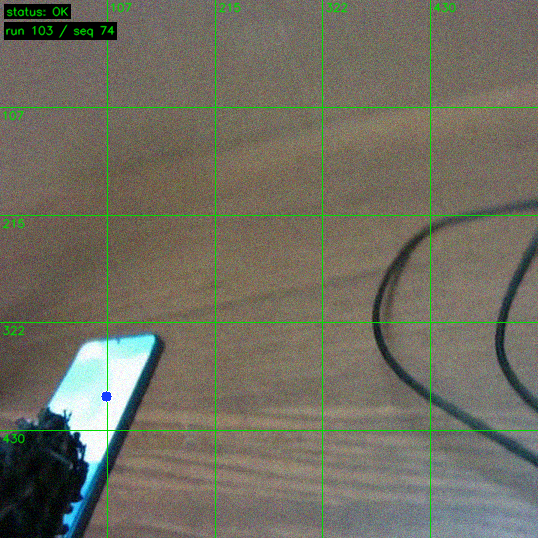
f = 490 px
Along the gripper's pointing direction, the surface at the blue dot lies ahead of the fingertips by 194 mm.
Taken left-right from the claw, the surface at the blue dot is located 152 mm to the left.
